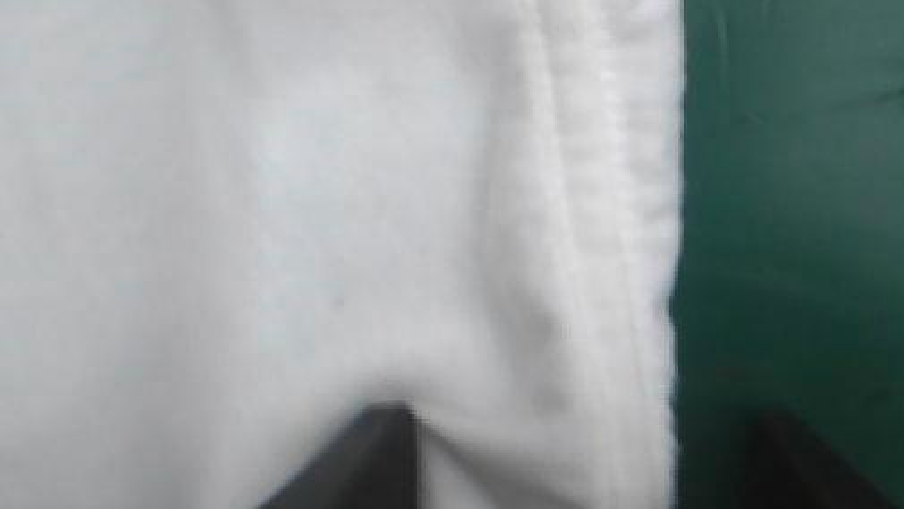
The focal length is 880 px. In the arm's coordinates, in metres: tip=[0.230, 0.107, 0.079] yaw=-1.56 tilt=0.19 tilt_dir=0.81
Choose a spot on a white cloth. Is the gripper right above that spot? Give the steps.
White cloth: pixel (341, 106)
Where the gripper would land: (580, 472)
Error right in the image ≈ -0.032 m
Error up in the image ≈ 0.049 m
Image right, in the arm's axes = (cos(yaw), sin(yaw)) = (cos(-1.56), sin(-1.56)) = (0.011, -1.000)
Image up, in the arm's axes = (-sin(yaw), cos(yaw)) = (1.000, 0.011)
Move = error right · image right + error up · image up = -0.032 · (0.011, -1.000) + 0.049 · (1.000, 0.011) = (0.049, 0.033) m
New position = tip + move = (0.230, 0.107) + (0.049, 0.033) = (0.279, 0.140) m
Distance to move = √(0.049² + 0.033²) = 0.059 m
Lined up (within 0.02 m)? 0.059 ≥ 0.02, so no
